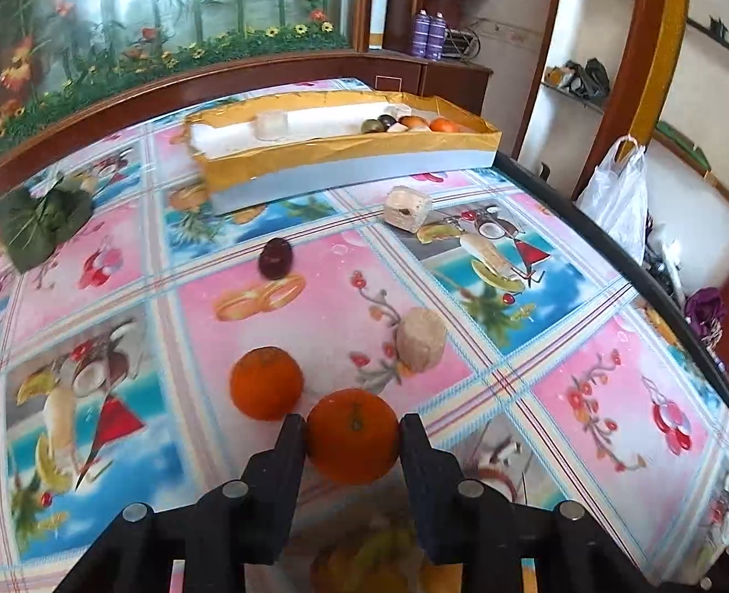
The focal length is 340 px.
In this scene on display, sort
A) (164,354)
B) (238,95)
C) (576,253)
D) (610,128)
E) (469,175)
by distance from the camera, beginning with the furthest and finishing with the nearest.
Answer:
(610,128)
(238,95)
(469,175)
(576,253)
(164,354)

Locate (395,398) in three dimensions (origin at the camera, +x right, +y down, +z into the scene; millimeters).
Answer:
(15, 47, 154)

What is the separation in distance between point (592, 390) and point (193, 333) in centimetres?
22.9

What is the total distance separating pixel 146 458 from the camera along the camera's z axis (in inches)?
4.68

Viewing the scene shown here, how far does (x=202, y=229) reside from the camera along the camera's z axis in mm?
229

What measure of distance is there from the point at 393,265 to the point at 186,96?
1112mm

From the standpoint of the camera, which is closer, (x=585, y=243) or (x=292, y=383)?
(x=292, y=383)

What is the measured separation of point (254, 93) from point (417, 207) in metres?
0.365

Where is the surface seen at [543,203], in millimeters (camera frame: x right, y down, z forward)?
(181, -98, 305)

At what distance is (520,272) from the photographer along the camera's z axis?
0.738 ft

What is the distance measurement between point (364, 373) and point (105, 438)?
13.6 cm

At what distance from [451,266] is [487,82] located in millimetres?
1552

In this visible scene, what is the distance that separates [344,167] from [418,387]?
0.182 m

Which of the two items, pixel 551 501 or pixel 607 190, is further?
pixel 607 190

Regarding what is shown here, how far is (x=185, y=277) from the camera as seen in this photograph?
7.65 inches

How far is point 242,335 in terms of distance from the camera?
170 millimetres

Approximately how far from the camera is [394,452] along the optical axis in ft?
0.359

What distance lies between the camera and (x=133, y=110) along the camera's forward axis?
79.8cm

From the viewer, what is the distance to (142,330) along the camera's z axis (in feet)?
0.542

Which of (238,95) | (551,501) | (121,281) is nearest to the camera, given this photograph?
(551,501)

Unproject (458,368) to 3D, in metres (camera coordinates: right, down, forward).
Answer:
(0.049, 0.036, 0.168)

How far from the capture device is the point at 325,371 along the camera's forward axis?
0.528ft

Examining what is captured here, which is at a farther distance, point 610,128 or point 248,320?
point 610,128
